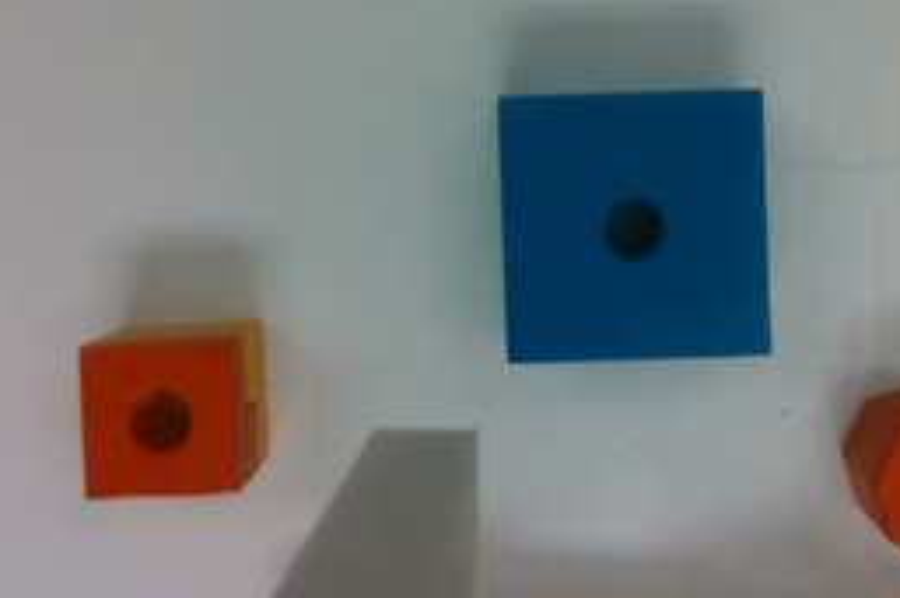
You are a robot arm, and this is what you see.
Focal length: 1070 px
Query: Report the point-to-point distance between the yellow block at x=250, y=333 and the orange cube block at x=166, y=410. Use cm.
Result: 3cm
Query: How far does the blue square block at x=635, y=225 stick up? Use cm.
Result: 3cm
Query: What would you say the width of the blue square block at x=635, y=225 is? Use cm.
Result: 7cm
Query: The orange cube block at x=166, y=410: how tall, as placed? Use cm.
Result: 3cm
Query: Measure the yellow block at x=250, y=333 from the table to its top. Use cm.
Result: 2cm
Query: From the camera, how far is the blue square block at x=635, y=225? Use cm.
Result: 29cm
